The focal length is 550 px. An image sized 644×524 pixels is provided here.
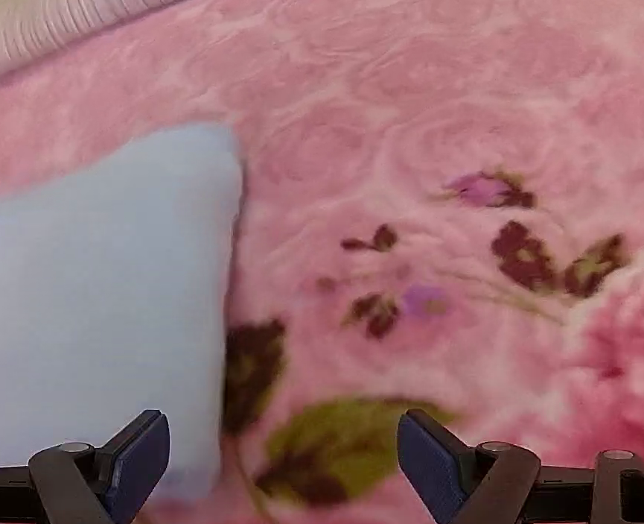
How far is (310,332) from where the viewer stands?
10.32 inches

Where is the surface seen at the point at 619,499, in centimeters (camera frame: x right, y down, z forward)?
(4.6, 3.5, 7.1)

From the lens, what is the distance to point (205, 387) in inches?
8.59

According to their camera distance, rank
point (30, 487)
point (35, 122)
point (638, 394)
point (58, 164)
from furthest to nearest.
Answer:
point (35, 122) > point (58, 164) > point (638, 394) > point (30, 487)

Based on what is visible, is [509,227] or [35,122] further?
[35,122]

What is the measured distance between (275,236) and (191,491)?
6.12 inches

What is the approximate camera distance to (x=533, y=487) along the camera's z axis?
0.083 m

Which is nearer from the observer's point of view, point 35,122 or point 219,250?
point 219,250

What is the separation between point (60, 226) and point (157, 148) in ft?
0.279

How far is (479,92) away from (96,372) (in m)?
0.313

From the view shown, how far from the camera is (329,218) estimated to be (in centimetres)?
31.9

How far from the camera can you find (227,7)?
2.323ft

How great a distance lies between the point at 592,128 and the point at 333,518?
0.272 metres

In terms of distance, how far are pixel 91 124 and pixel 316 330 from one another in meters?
0.434

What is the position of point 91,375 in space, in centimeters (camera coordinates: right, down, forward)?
(-10.3, 5.0, 23.2)

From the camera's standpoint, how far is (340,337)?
254mm

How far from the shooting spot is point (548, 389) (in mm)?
208

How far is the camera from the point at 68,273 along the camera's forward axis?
0.291 meters

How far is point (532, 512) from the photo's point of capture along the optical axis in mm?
83

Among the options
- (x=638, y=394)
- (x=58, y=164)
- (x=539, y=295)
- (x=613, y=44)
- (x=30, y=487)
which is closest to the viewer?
(x=30, y=487)

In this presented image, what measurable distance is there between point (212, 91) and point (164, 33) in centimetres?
25.7

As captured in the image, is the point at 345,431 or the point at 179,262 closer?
the point at 345,431

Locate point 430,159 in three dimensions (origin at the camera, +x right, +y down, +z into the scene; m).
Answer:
(0.067, -0.063, 0.336)
